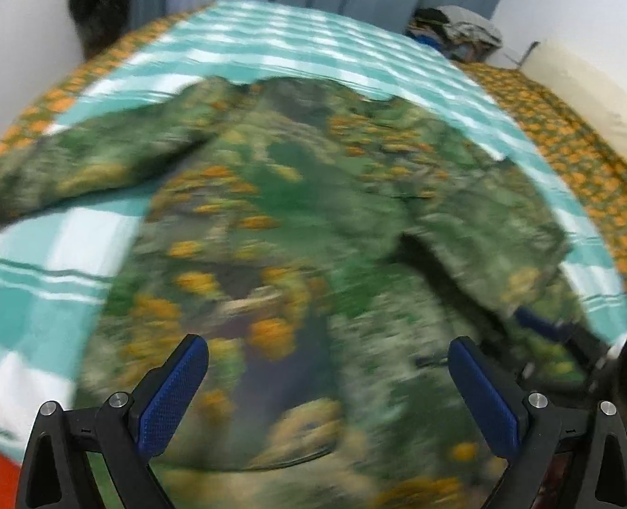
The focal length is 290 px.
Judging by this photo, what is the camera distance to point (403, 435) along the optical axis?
0.487ft

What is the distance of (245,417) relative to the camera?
0.144m

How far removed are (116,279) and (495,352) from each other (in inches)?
11.80

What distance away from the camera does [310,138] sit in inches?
13.55

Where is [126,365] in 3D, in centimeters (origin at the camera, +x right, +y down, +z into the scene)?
(-11.5, 6.7, 14.2)

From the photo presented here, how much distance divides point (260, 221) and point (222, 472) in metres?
0.193

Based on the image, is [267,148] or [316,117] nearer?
[267,148]

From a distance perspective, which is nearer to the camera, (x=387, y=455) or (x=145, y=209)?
(x=387, y=455)

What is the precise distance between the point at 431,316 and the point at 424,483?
0.426ft

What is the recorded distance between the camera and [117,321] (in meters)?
0.158

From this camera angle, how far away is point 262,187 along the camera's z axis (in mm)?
272

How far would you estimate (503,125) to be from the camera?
30.75 inches

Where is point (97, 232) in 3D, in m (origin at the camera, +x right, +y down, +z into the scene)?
(-0.214, -0.022, 0.230)

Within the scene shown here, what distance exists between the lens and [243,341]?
6.89 inches

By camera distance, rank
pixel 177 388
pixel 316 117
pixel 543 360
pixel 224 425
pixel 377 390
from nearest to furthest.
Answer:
1. pixel 177 388
2. pixel 224 425
3. pixel 377 390
4. pixel 543 360
5. pixel 316 117

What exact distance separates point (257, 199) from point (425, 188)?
207 millimetres

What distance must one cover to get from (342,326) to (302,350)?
3.5 centimetres

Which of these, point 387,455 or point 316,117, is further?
point 316,117

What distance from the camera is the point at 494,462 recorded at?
136mm

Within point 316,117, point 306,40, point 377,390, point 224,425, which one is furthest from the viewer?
point 306,40

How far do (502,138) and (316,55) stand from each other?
1.925ft

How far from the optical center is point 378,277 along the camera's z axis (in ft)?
0.761

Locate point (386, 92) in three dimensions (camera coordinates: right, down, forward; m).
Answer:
(0.168, -0.380, 0.594)
